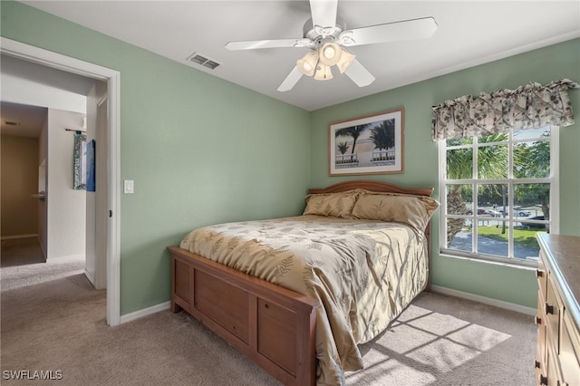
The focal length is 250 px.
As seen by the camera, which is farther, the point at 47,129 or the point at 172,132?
the point at 47,129

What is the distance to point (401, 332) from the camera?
202 centimetres

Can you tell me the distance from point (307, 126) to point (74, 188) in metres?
4.06

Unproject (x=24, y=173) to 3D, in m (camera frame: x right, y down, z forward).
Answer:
(-6.17, -0.45, 5.91)

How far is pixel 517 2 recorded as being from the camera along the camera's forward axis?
5.82ft

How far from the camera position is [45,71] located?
9.00 feet

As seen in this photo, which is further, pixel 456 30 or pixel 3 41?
pixel 456 30

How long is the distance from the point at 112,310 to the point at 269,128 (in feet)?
8.64

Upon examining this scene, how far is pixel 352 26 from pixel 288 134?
192 centimetres

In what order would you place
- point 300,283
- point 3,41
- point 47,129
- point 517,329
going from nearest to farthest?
point 300,283
point 3,41
point 517,329
point 47,129

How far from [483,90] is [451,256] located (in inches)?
69.8

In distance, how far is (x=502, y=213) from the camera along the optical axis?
2.59 m

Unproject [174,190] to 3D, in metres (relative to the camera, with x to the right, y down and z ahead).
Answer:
(-1.15, -0.02, 2.54)

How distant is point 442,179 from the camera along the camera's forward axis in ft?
9.53

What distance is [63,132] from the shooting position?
4227 mm

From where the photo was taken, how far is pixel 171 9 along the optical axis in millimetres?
1851

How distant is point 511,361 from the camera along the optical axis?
65.6 inches

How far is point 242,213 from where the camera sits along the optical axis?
10.4 ft

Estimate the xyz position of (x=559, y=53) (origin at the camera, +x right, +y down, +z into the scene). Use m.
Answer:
(2.34, -1.22, 2.21)

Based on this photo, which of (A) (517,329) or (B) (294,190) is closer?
(A) (517,329)

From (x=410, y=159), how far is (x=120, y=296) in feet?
10.9

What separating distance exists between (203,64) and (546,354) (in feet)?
10.6

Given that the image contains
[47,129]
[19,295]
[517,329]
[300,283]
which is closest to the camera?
[300,283]
